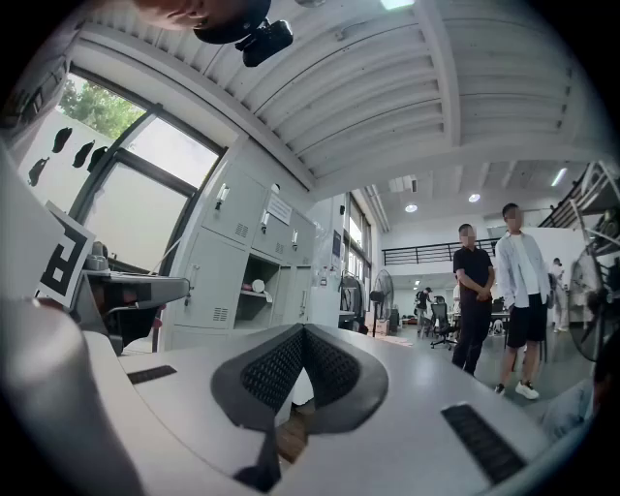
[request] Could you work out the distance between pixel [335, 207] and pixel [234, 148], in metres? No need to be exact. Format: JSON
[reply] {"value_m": 2.1}
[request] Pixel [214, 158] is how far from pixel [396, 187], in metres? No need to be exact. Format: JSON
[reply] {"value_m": 5.2}
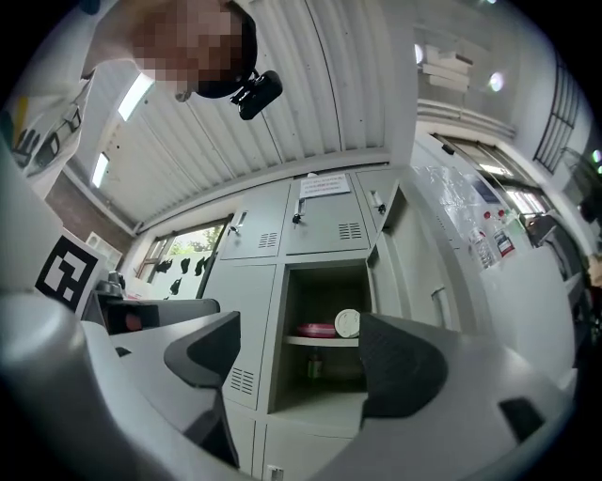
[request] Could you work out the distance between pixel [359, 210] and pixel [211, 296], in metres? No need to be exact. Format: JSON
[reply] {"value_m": 0.6}
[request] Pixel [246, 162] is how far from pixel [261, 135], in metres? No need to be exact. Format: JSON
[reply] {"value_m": 0.4}
